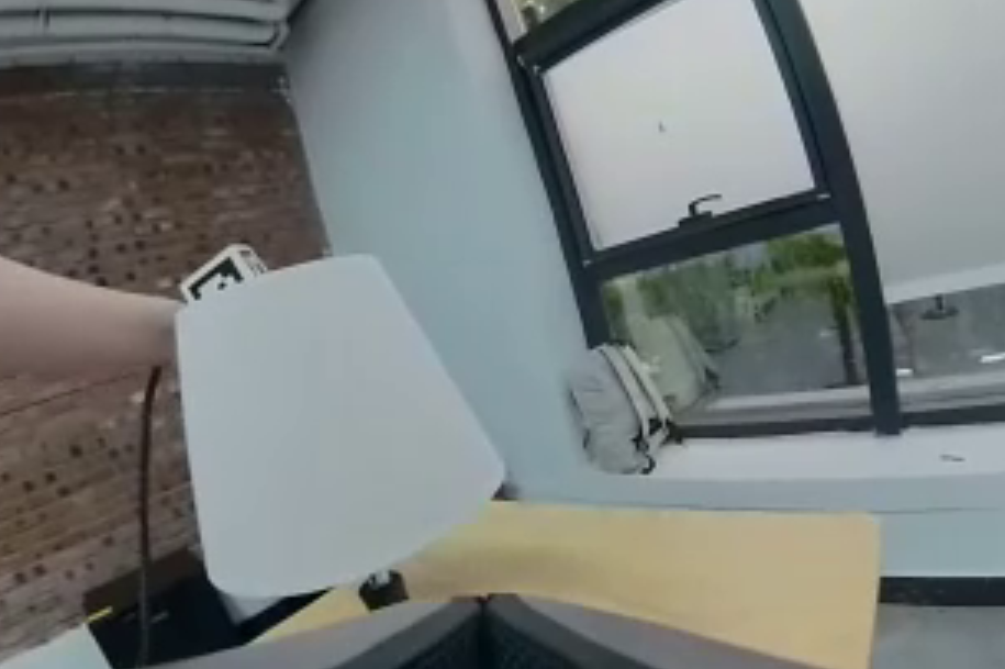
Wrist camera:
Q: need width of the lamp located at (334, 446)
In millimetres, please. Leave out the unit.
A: 166
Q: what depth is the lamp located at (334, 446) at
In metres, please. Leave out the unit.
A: 0.255
